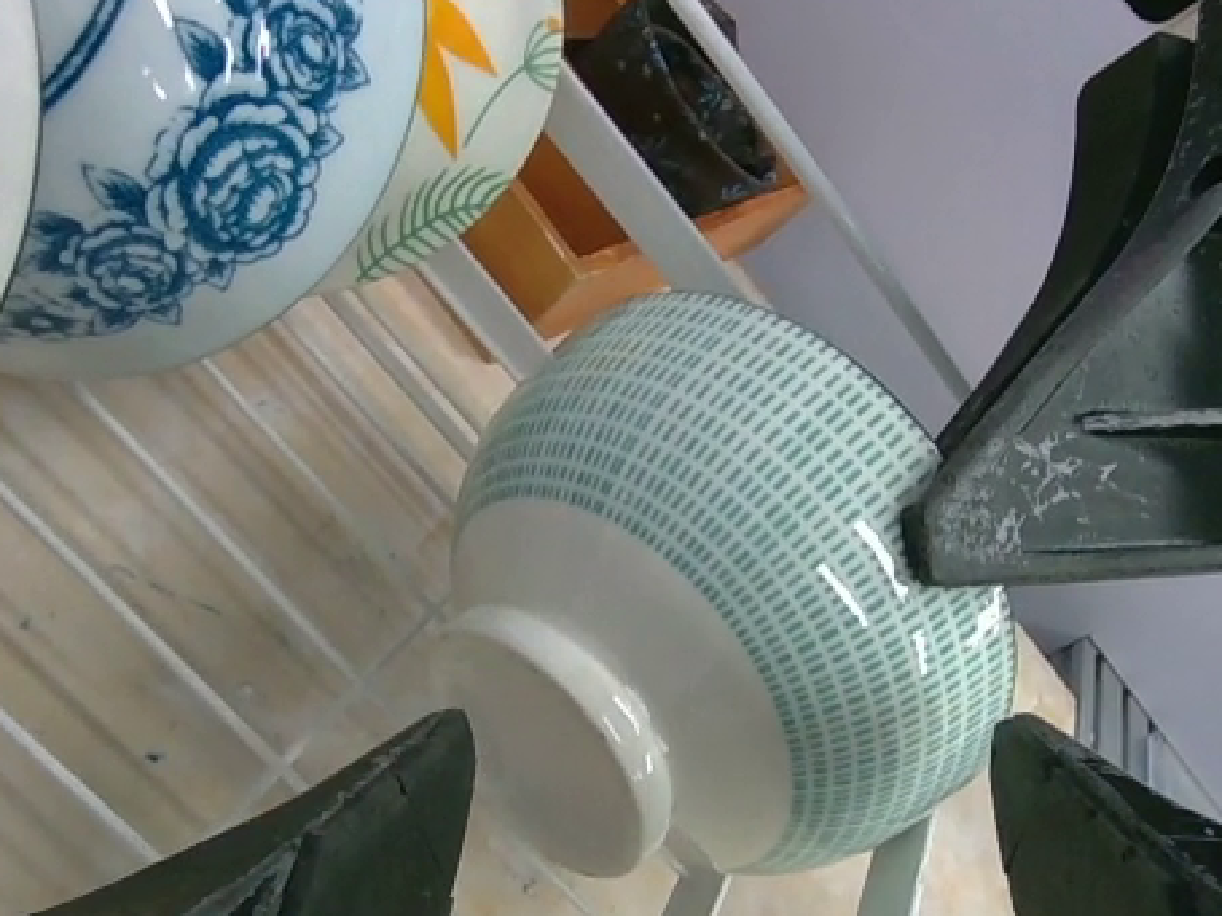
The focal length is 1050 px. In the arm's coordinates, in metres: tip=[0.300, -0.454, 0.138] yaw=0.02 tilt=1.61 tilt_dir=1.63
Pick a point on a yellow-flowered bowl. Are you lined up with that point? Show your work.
Yellow-flowered bowl: at (492, 12)
Going straight down, the gripper lands at: (651, 793)
Offset right in the image ≈ -0.071 m
Offset up in the image ≈ 0.129 m
Image right, in the arm's axes = (cos(yaw), sin(yaw)) = (cos(0.02), sin(0.02)) = (1.000, 0.020)
Image up, in the arm's axes = (-sin(yaw), cos(yaw)) = (-0.020, 1.000)
Move = offset right · image right + offset up · image up = -0.071 · (1.000, 0.020) + 0.129 · (-0.020, 1.000) = (-0.074, 0.128) m
New position = tip + move = (0.300, -0.454) + (-0.074, 0.128) = (0.226, -0.326) m
Distance to move = √((-0.074)² + 0.128²) = 0.148 m
Lined up (within 0.02 m)? 0.148 ≥ 0.02, so no
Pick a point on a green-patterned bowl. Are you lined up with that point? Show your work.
Green-patterned bowl: at (691, 643)
Going straight down, the gripper lands at: (651, 793)
Offset right in the image ≈ -0.009 m, ignoring height (the point only appears right of the landing spot because of the viewpoint)
Offset up in the image ≈ 0.012 m
Image right, in the arm's axes = (cos(yaw), sin(yaw)) = (cos(0.02), sin(0.02)) = (1.000, 0.020)
Image up, in the arm's axes = (-sin(yaw), cos(yaw)) = (-0.020, 1.000)
Move = offset right · image right + offset up · image up = -0.009 · (1.000, 0.020) + 0.012 · (-0.020, 1.000) = (-0.009, 0.012) m
New position = tip + move = (0.300, -0.454) + (-0.009, 0.012) = (0.291, -0.442) m
Distance to move = √((-0.009)² + 0.012²) = 0.015 m
Lined up (within 0.02 m)? 0.015 < 0.02, so yes
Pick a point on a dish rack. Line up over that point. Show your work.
Dish rack: at (149, 603)
Going straight down, the gripper lands at: (651, 793)
Offset right in the image ≈ -0.066 m
Offset up in the image ≈ 0.065 m
Image right, in the arm's axes = (cos(yaw), sin(yaw)) = (cos(0.02), sin(0.02)) = (1.000, 0.020)
Image up, in the arm's axes = (-sin(yaw), cos(yaw)) = (-0.020, 1.000)
Move = offset right · image right + offset up · image up = -0.066 · (1.000, 0.020) + 0.065 · (-0.020, 1.000) = (-0.067, 0.064) m
New position = tip + move = (0.300, -0.454) + (-0.067, 0.064) = (0.233, -0.390) m
Distance to move = √((-0.067)² + 0.064²) = 0.093 m
Lined up before the move (within 0.02 m)? 0.093 ≥ 0.02, so no
